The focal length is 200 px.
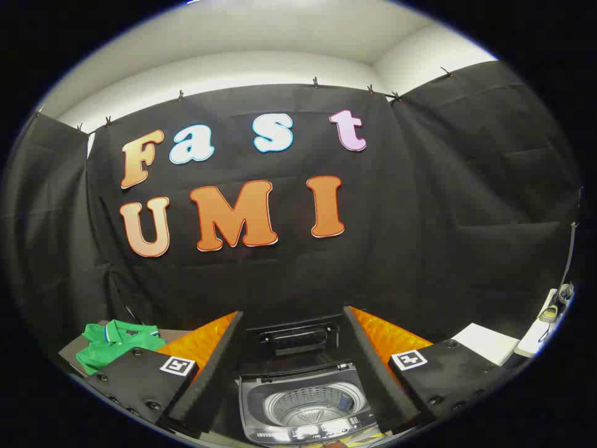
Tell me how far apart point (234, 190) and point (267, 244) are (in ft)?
1.05

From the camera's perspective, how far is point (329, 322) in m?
0.42

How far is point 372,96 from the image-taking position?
1.03 metres

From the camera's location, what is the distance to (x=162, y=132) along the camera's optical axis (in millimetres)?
837

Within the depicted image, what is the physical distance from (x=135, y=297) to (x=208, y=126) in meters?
1.21

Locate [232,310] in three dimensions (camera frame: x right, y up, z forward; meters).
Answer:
(-0.334, -0.499, 0.909)

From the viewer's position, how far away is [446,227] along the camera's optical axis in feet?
2.80

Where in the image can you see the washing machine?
(304, 404)

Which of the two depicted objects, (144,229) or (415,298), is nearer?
(144,229)

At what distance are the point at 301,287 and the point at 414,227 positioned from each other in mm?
705

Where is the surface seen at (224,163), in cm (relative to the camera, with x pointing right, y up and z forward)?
(-34.7, 32.9, 88.1)

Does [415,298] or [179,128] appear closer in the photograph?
[179,128]

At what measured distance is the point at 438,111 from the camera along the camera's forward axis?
0.76 m

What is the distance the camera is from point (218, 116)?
35.08 inches

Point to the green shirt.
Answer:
[115, 343]

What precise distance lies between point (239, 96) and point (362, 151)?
2.556 ft

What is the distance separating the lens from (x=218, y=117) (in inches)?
35.06

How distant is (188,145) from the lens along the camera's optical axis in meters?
0.86
